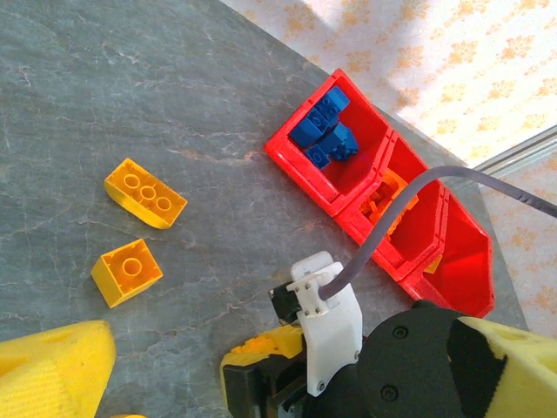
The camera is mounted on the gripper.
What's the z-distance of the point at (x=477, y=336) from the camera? Roughly 7.5cm.
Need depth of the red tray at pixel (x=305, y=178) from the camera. Roughly 40.4cm.
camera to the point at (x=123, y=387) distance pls Roughly 24.0cm.
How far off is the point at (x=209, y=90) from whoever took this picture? Roughly 42.3cm.
